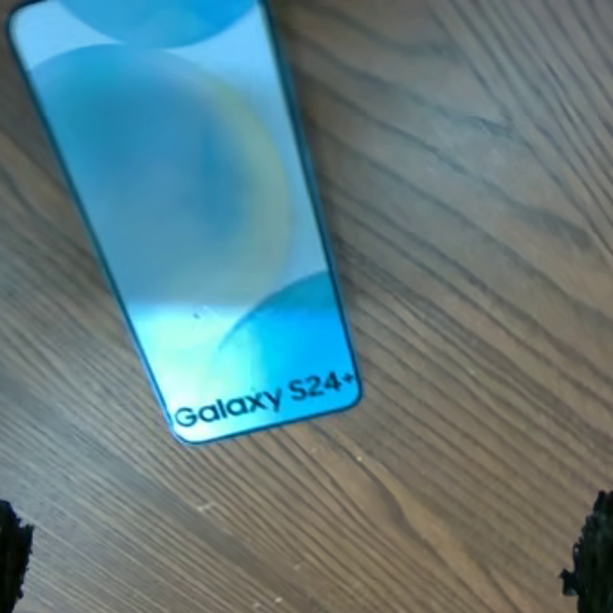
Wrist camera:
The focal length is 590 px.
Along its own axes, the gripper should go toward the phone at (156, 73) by 45 millimeters left and 63 millimeters up.
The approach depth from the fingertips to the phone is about 119 millimeters.
